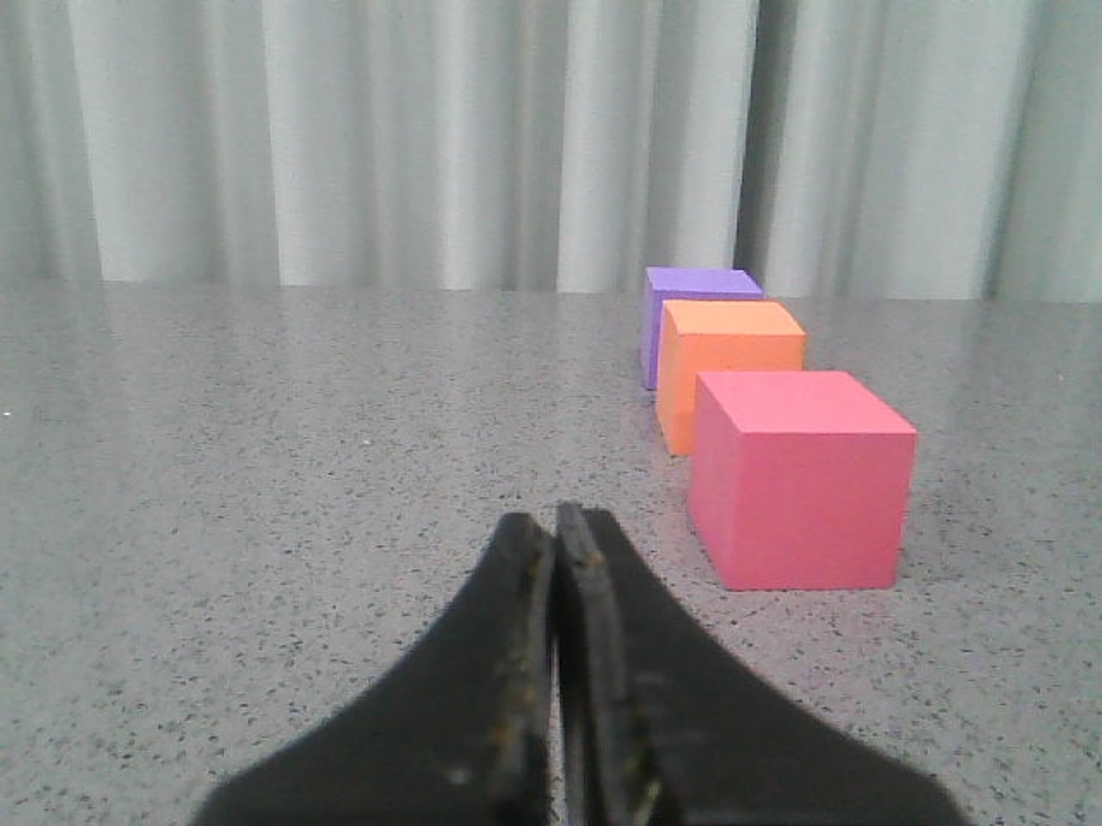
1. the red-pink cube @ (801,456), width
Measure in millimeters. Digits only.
82
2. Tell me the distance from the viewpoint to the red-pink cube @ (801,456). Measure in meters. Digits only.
0.284
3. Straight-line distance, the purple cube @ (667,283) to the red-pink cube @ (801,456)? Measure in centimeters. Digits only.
22.0
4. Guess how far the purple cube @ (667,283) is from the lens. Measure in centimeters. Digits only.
48.7
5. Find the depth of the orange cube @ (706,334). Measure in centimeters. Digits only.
38.6
